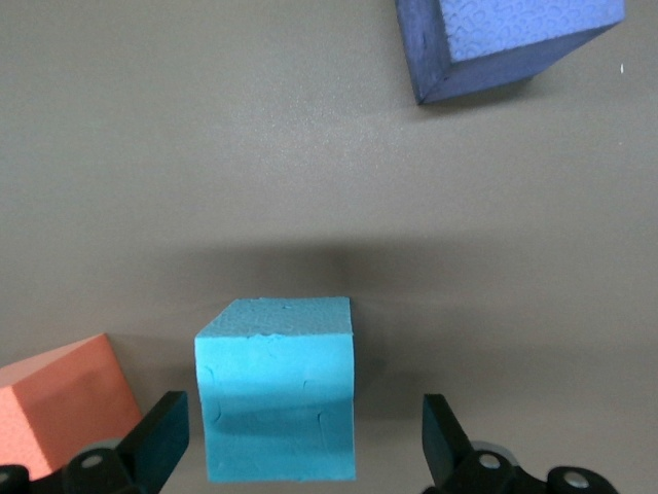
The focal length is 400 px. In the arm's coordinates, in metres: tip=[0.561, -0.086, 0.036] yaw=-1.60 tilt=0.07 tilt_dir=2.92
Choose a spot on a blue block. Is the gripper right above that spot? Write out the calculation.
Blue block: at (467, 46)
Spot straight below the gripper: (307, 402)
Error right in the image: about 0.059 m
Error up in the image: about 0.134 m
Image right, in the arm's axes = (cos(yaw), sin(yaw)) = (cos(-1.60), sin(-1.60)) = (-0.029, -1.000)
Image up, in the arm's axes = (-sin(yaw), cos(yaw)) = (1.000, -0.029)
Move = error right * image right + error up * image up = 0.059 * (-0.029, -1.000) + 0.134 * (1.000, -0.029) = (0.132, -0.063) m
New position = tip + move = (0.561, -0.086) + (0.132, -0.063) = (0.693, -0.149) m
Distance to move = sqrt(0.132^2 + (-0.063)^2) = 0.146 m
Lined up (within 0.02 m)? 0.146 >= 0.02, so no
